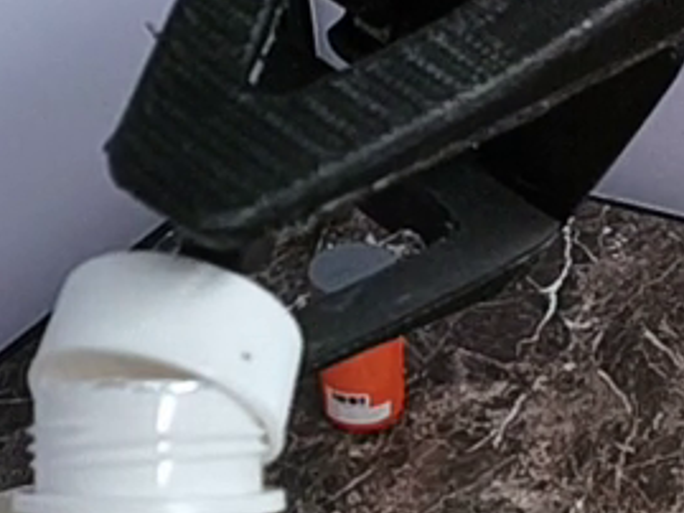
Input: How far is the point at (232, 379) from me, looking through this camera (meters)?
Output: approx. 0.08 m
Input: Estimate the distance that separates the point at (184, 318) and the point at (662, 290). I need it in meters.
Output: approx. 0.59 m
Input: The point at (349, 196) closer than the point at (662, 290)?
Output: yes
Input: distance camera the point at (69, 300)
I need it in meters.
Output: approx. 0.09 m
